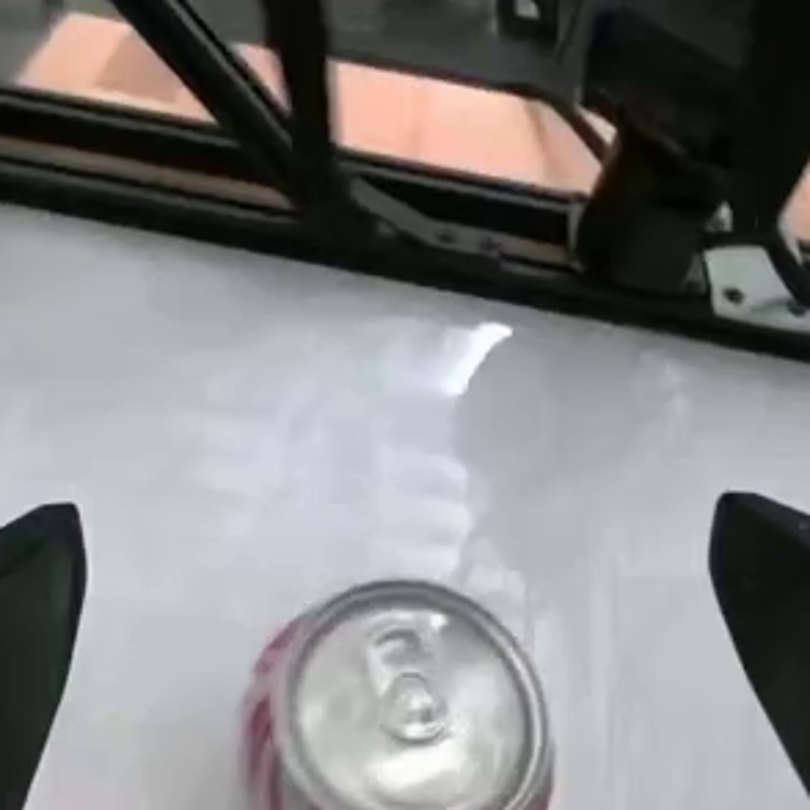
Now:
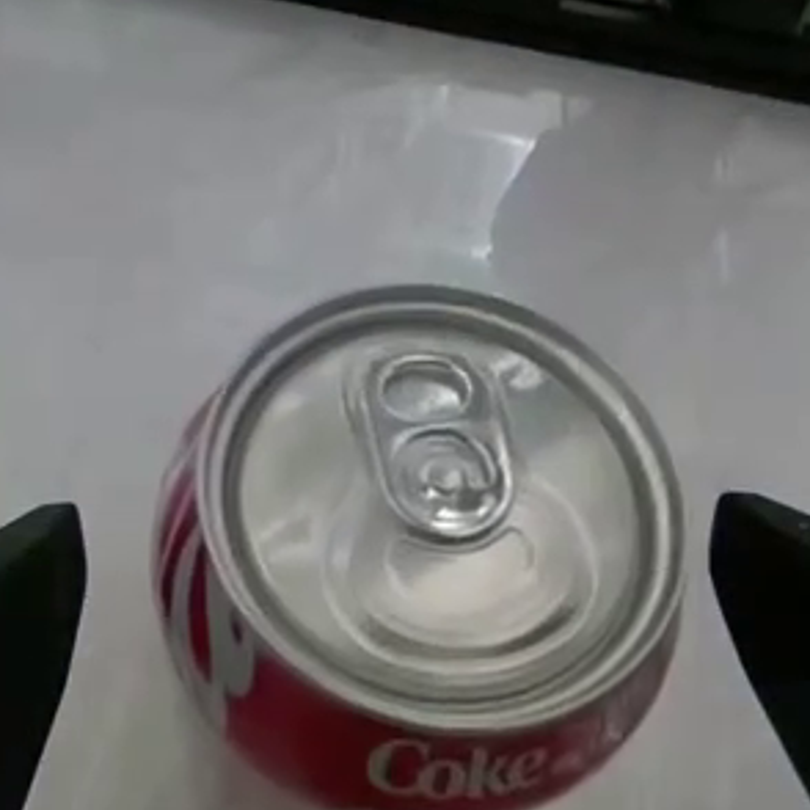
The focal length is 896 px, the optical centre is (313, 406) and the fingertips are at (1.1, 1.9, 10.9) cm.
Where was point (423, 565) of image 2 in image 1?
[402, 755]
